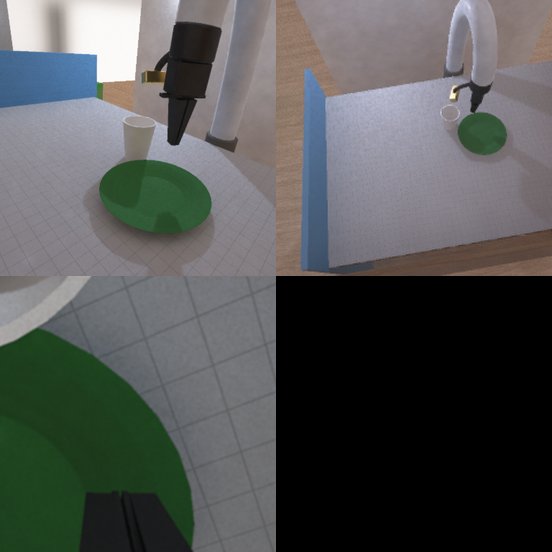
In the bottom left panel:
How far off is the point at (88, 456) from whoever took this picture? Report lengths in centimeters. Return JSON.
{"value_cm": 18.4}
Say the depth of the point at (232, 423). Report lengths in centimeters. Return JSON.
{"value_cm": 19.6}
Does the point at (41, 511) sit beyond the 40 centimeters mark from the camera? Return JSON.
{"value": false}
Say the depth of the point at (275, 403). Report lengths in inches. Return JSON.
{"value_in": 7.7}
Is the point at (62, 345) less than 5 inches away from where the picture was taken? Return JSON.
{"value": false}
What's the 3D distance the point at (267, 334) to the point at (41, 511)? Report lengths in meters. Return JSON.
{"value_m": 0.115}
